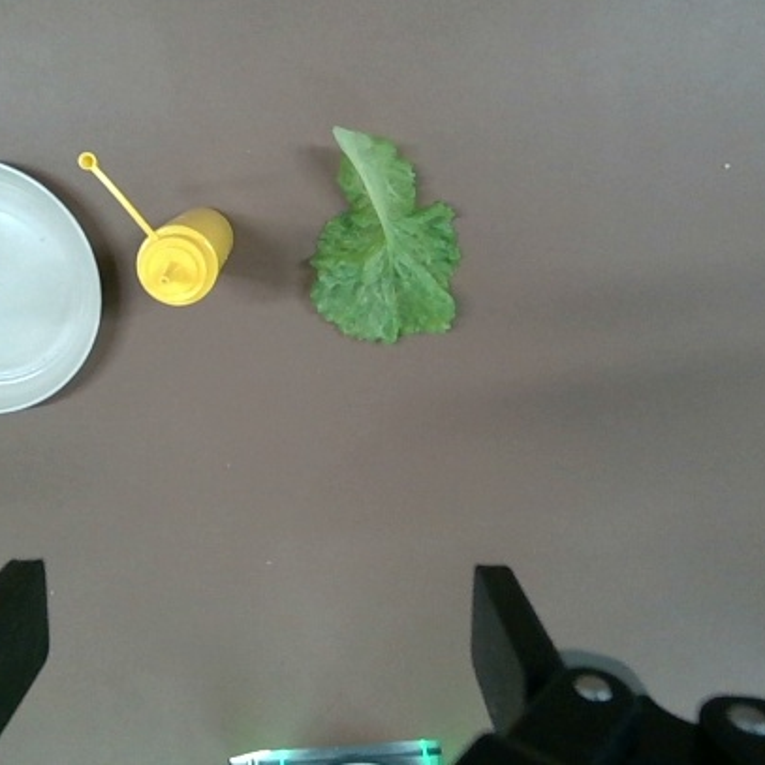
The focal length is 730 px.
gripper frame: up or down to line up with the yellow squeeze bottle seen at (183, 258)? up
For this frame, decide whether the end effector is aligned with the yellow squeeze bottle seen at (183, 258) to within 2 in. no
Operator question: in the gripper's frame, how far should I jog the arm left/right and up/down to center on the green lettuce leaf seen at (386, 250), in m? right 0.068 m; up 0.064 m
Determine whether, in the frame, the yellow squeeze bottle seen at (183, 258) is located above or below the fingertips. above
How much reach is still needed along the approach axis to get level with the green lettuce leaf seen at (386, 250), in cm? 38.6 cm
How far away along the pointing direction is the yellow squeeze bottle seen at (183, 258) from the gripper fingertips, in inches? 10.3 in
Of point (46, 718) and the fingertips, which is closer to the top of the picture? the fingertips
